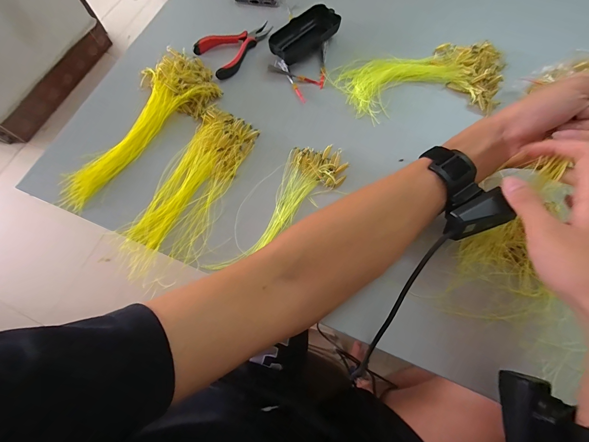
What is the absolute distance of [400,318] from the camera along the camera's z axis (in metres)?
0.324

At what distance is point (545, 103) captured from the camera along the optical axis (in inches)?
10.24

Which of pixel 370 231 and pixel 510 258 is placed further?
pixel 510 258

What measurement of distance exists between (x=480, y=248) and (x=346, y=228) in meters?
0.174

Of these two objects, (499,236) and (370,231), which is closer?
(370,231)

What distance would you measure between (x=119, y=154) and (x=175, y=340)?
277 millimetres

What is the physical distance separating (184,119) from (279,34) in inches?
7.28

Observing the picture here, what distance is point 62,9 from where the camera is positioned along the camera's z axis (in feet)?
3.239

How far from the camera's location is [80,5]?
3.367 ft

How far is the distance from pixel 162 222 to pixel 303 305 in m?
0.199

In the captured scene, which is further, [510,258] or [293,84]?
[293,84]

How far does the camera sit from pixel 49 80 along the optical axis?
112.3cm

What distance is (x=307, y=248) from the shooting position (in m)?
0.248

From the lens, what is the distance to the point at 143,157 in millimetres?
359

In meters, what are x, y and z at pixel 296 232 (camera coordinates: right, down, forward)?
(0.002, 0.011, 0.255)

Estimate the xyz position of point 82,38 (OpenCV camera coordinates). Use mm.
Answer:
(-877, -758, 1147)

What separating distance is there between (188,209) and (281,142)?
0.144 metres

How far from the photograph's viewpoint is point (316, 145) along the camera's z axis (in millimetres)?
365

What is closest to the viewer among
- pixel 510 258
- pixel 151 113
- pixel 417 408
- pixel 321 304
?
pixel 321 304

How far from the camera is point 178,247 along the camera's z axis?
0.320 metres

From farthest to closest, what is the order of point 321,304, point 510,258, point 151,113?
point 151,113, point 510,258, point 321,304

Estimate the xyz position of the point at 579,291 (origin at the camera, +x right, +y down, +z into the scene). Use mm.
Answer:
(211, 52, 204)

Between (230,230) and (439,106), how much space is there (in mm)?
335
